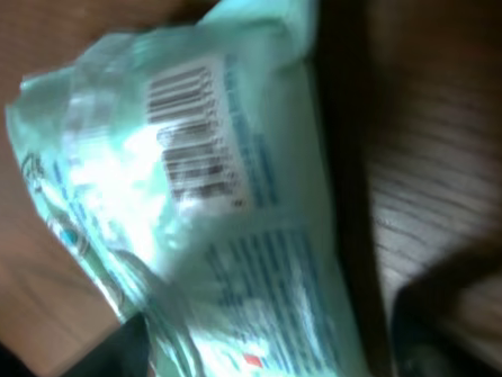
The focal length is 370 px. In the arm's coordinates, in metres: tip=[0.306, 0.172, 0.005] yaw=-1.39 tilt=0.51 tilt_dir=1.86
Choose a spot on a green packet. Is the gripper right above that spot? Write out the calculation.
Green packet: pixel (166, 131)
Where the gripper would land: (260, 335)
Gap right in the picture ~ -0.012 m
Gap up in the picture ~ 0.056 m
Picture right, in the arm's axes = (cos(yaw), sin(yaw)) = (cos(-1.39), sin(-1.39)) = (0.180, -0.984)
Picture up, in the arm's axes = (-sin(yaw), cos(yaw)) = (0.984, 0.180)
Move = gap right * picture right + gap up * picture up = -0.012 * (0.180, -0.984) + 0.056 * (0.984, 0.180) = (0.053, 0.022) m
Goal = tip + move = (0.306, 0.172) + (0.053, 0.022) = (0.359, 0.194) m
Length of the move = sqrt(0.053**2 + 0.022**2) = 0.057 m
Lined up (within 0.02 m)? 0.057 >= 0.02, so no
